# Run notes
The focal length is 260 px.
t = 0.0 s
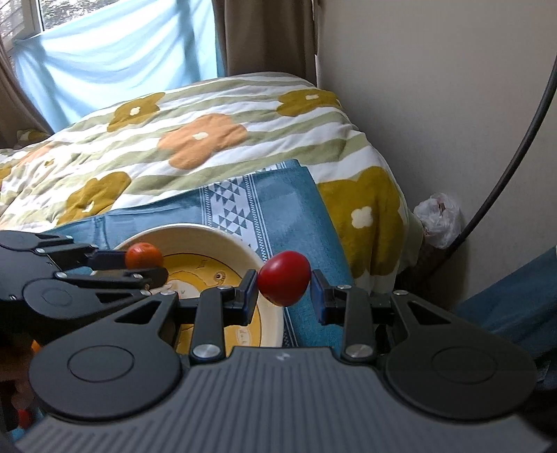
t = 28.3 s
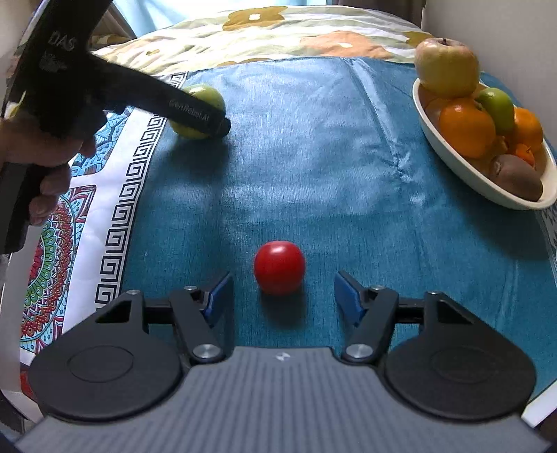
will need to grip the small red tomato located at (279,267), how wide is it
approximately 0.031 m

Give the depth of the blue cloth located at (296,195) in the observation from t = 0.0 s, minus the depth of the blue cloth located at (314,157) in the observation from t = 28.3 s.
0.090 m

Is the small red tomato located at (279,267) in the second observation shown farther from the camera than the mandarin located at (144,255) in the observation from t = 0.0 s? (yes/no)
no

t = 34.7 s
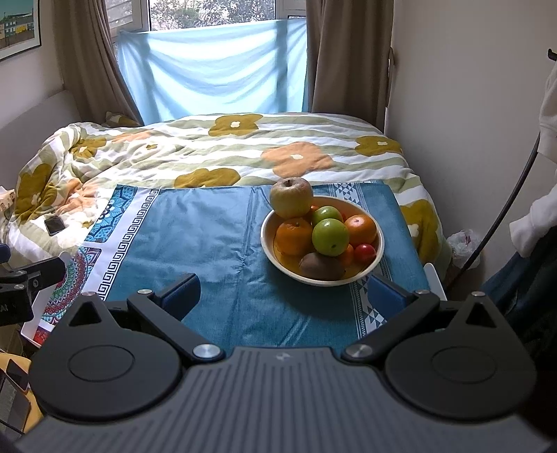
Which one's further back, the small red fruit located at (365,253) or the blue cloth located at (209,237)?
the blue cloth

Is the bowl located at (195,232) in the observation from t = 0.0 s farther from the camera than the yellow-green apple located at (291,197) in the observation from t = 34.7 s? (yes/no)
no

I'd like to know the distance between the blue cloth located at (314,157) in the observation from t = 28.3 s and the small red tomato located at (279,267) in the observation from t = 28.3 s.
approximately 0.112 m

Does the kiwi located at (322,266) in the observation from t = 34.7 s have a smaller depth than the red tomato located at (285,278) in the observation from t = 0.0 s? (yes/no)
no

